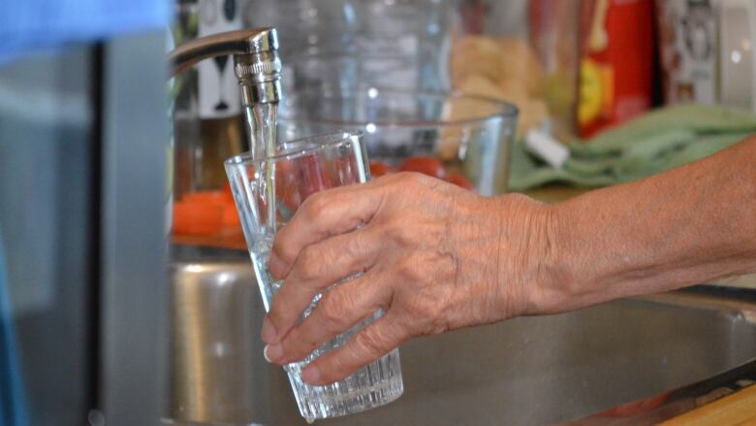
teleop here, will the clear glass tumbler at 273,212 fit between the pads at 1 inch open? No.
Determine the length of the clear glass tumbler at 273,212. I need it in inches. 5.5 inches.
